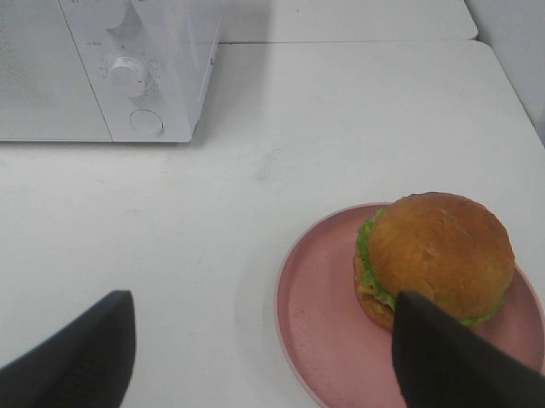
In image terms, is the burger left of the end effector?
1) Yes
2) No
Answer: 2) No
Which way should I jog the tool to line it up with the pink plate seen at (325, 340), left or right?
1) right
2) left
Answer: 1) right
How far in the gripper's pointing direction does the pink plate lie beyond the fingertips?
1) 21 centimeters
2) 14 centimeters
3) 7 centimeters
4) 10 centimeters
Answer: 1) 21 centimeters
